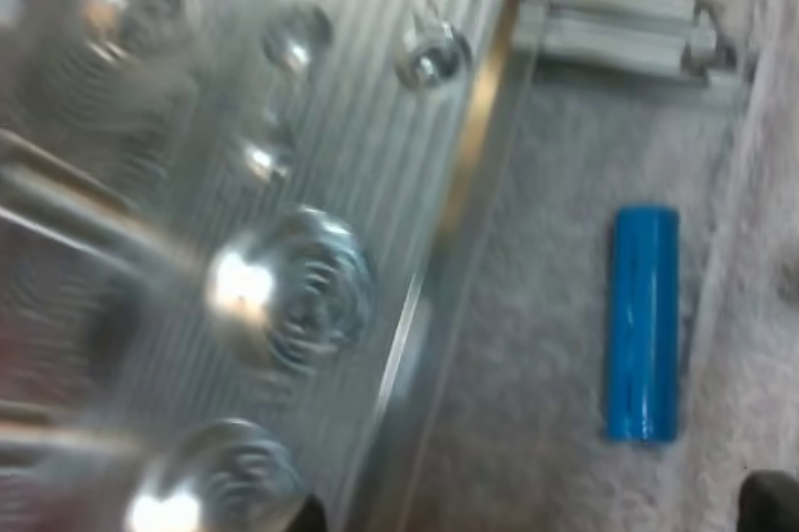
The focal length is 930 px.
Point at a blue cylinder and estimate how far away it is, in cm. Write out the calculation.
Location: (641, 394)
Edge pixels: (641, 440), (645, 206)
Size in pixels = sqrt((645 - 641)^2 + (440 - 206)^2) = 234 px
Physical size ≈ 6.2 cm
Distance from the camera = focal length * physical size / size in pixels = 930 * 6.2 / 234 = 24.6 cm
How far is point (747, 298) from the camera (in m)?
0.25
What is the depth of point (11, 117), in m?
0.23
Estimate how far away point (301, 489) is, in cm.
19.9
